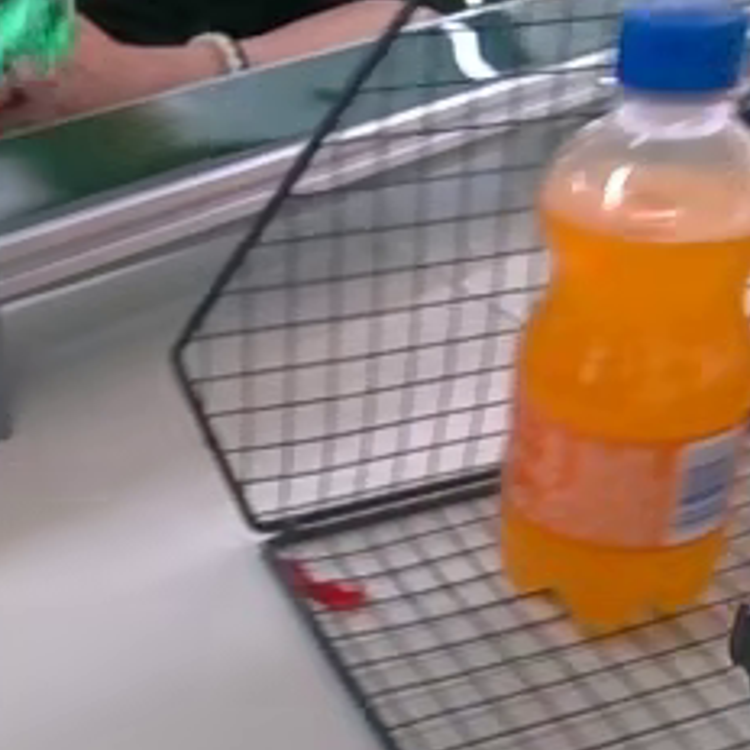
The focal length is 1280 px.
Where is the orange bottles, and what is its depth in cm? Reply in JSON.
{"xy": [651, 311], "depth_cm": 29.8}
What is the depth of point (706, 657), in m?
0.345
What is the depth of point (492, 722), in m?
0.330
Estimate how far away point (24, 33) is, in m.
0.376
